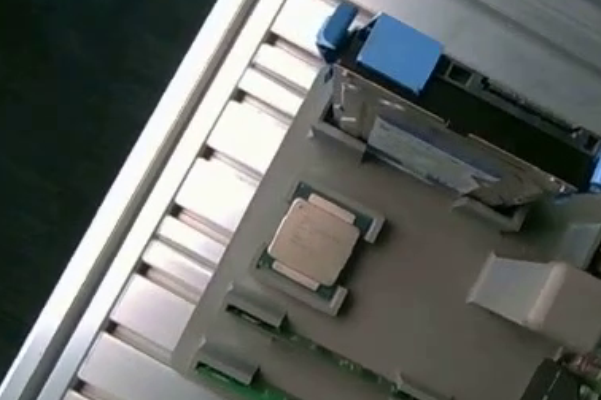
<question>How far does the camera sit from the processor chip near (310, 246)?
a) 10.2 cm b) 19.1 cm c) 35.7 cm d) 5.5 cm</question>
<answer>c)</answer>
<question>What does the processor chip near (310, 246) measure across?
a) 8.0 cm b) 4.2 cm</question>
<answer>b)</answer>
